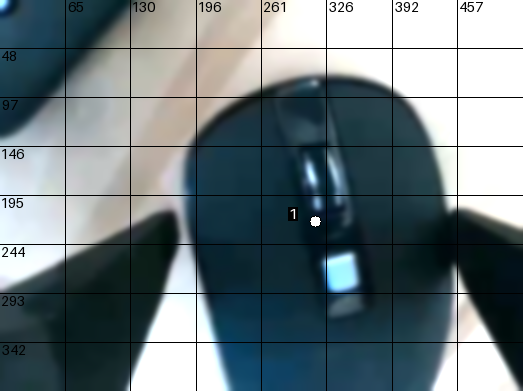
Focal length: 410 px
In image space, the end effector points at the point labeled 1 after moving up.
